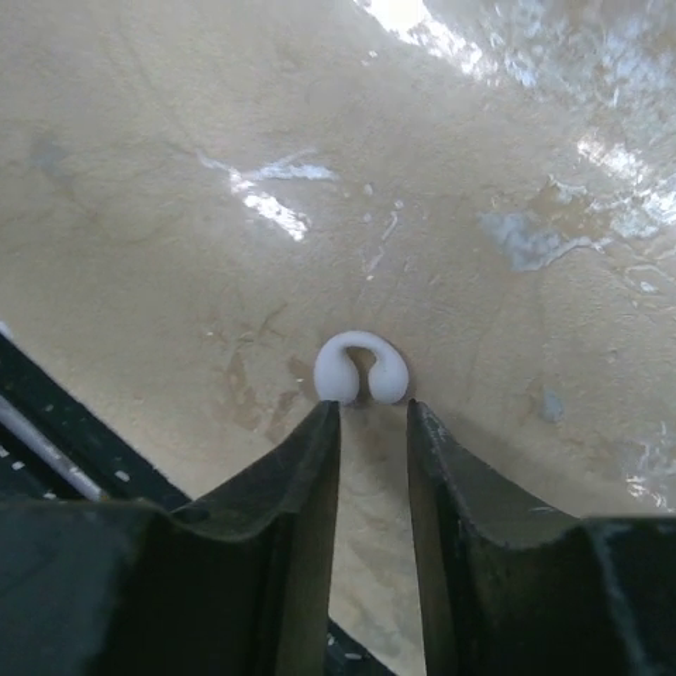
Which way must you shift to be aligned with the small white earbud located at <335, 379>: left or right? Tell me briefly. Should be left.
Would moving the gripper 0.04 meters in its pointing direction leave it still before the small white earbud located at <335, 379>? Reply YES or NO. NO
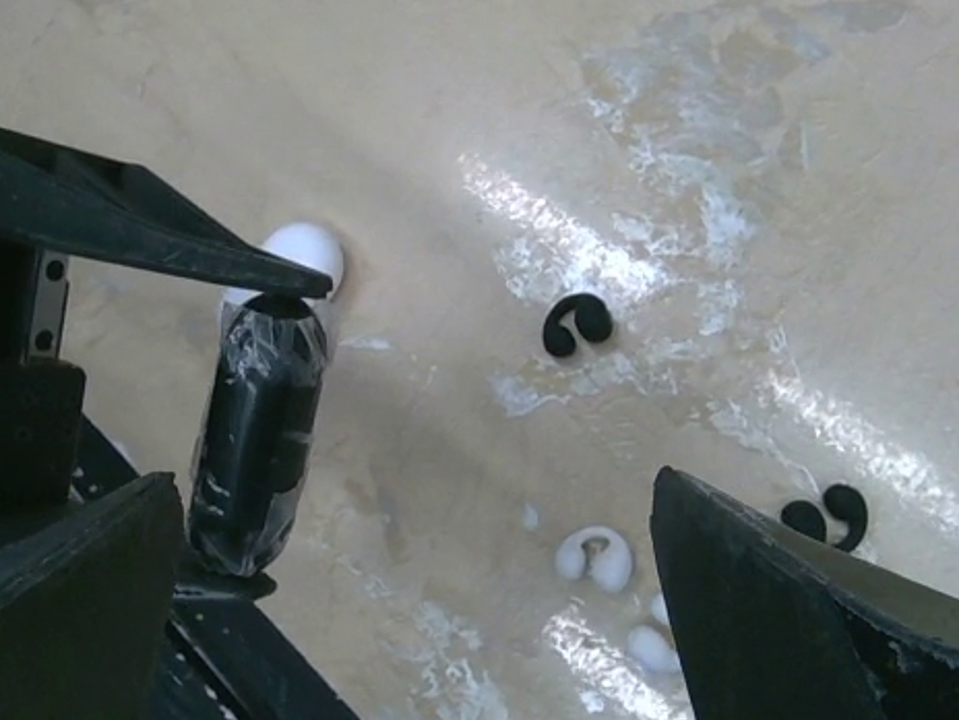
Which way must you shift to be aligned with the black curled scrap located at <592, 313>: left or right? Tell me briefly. Should be right.
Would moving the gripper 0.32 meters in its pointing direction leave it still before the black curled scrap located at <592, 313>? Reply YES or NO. NO
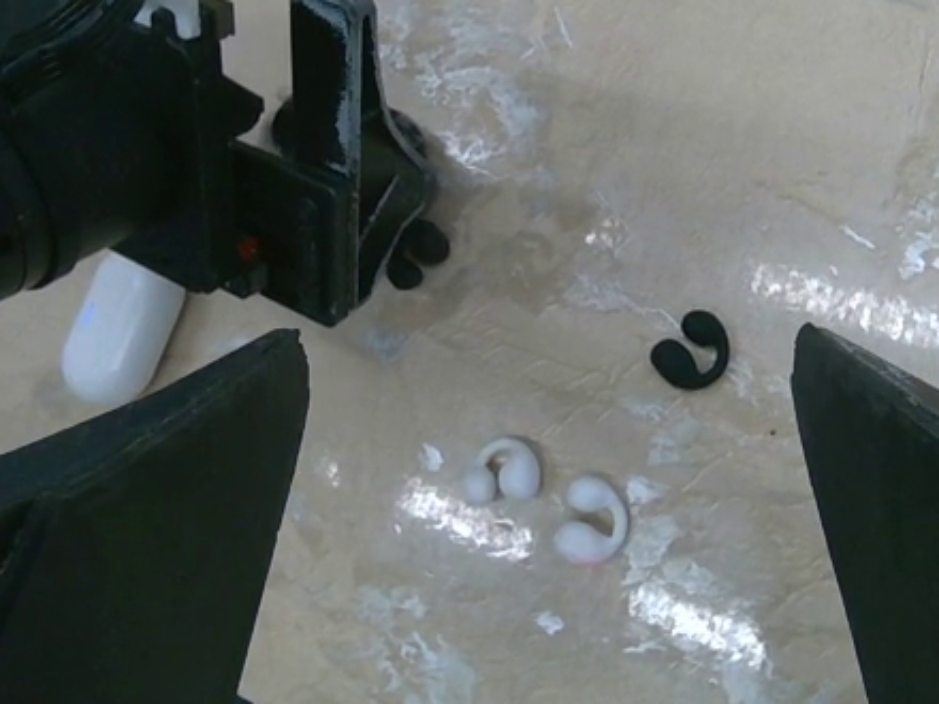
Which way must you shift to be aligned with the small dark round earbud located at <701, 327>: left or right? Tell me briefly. Should be right.
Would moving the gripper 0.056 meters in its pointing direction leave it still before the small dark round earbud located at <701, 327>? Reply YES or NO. YES
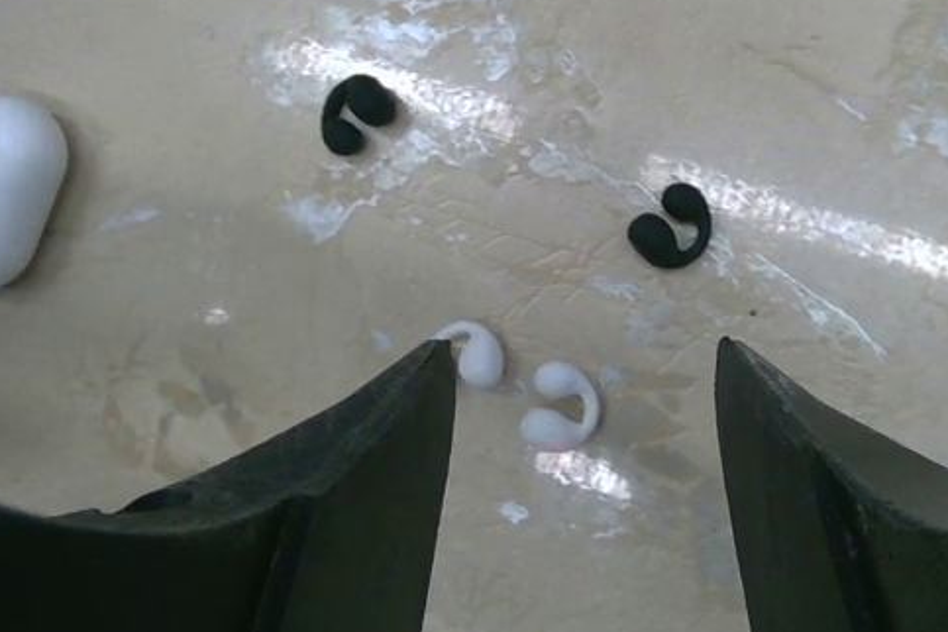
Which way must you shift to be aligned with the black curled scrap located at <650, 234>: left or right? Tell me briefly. Should be right.
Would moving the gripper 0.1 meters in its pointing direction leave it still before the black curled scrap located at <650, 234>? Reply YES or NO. NO
